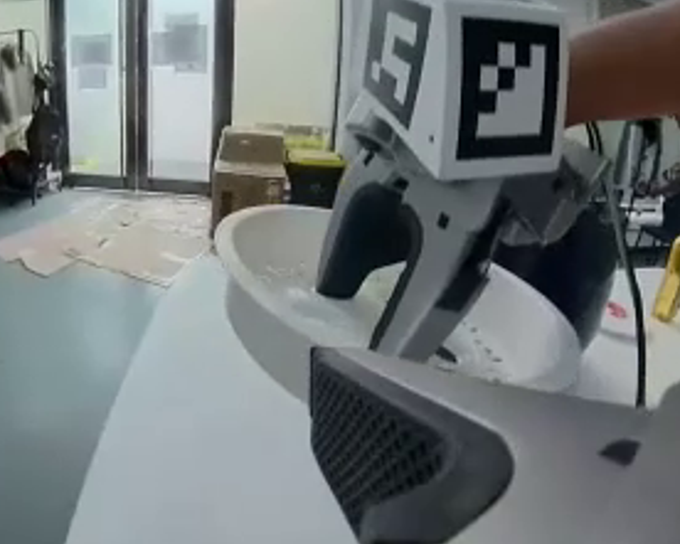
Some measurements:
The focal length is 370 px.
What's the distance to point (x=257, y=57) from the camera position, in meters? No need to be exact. Depth: 3.26 m.
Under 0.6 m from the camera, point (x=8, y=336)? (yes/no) No.
